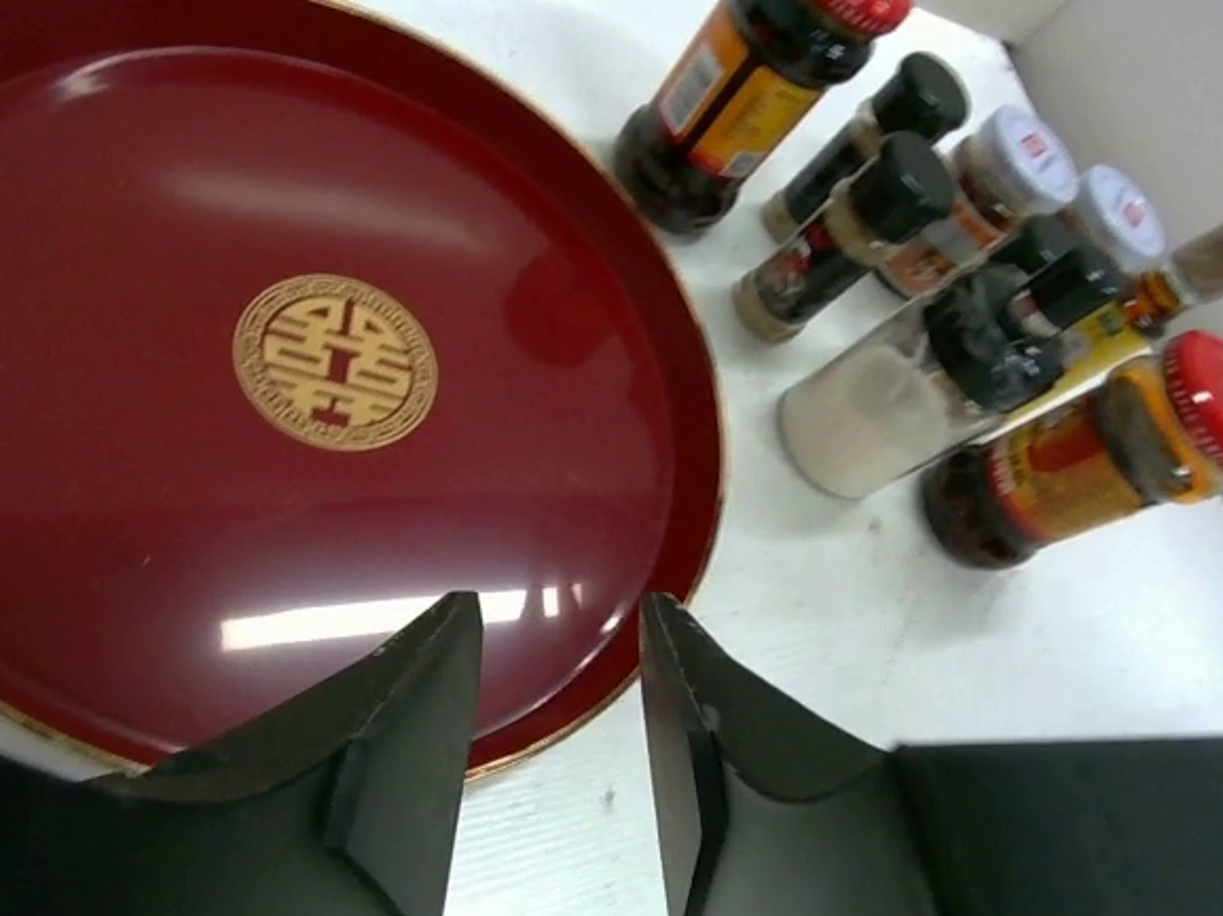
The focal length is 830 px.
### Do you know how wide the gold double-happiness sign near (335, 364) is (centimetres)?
My estimate is 7.1 cm.

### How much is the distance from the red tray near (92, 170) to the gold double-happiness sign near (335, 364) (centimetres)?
Roughly 10.2 cm in a straight line.

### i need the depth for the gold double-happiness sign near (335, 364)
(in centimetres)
About 29.1 cm from the camera.

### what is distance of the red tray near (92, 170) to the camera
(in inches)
The red tray near (92, 170) sits about 10.8 in away.

